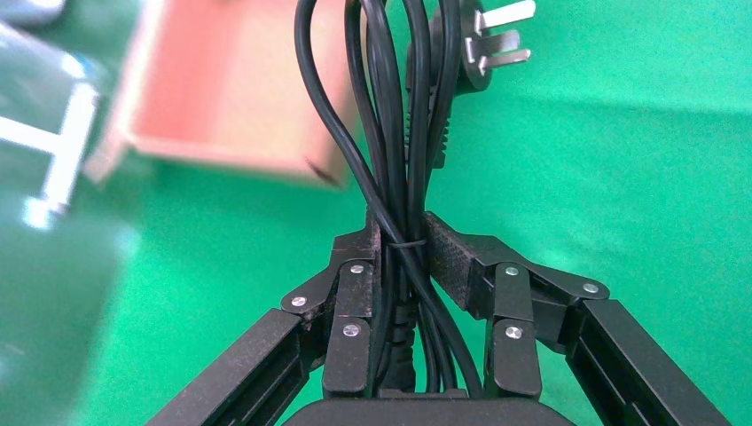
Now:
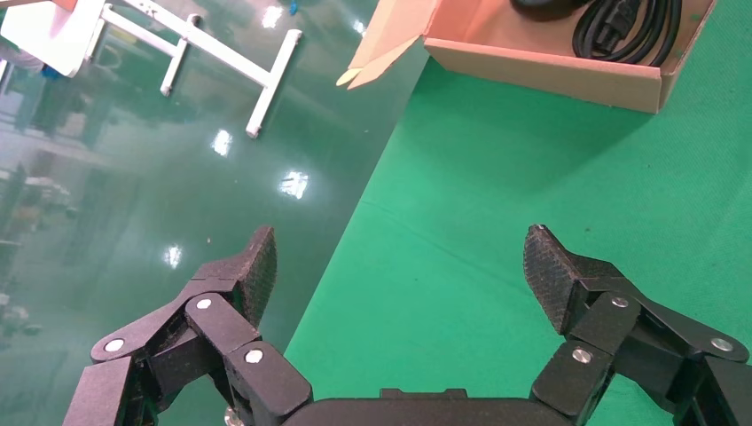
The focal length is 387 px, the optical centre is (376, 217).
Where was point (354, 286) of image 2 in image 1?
[125, 400]
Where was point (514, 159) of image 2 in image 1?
[250, 242]
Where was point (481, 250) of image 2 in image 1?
[236, 337]
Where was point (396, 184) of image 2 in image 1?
[152, 281]
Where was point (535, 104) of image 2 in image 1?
[258, 187]
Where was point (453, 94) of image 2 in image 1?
[190, 183]
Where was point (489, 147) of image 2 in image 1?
[227, 233]
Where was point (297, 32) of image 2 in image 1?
[92, 89]
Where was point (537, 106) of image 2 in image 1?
[261, 190]
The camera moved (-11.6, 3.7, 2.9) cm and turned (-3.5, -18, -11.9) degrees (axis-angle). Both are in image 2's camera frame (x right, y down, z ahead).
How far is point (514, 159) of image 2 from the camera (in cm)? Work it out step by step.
Same point in image 1: (250, 242)
Lens distortion: small
Without the rotation = (250, 242) rotated by (3.5, 18, 11.9) degrees = (375, 205)
Parallax in x = 375 - 514 = -139 px
Pixels from centre = 375 - 376 = -1 px
Depth = (focal length * move right - pixels from centre * move ahead) / parallax = (387 * (-11.6) - (-1) * 2.9) / (-139) = (-4489.2 - (-2.9)) / (-139) = -4486.3 / (-139) = 32.3 cm
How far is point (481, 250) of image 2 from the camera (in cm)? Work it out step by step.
Same point in image 1: (236, 337)
Lens distortion: small
Without the rotation = (236, 337) rotated by (3.5, 18, 11.9) degrees = (346, 288)
Parallax in x = 346 - 481 = -135 px
Pixels from centre = 346 - 376 = -30 px
Depth = (focal length * move right - pixels from centre * move ahead) / parallax = (387 * (-11.6) - (-30) * 2.9) / (-135) = (-4489.2 - (-87)) / (-135) = -4402.2 / (-135) = 32.6 cm
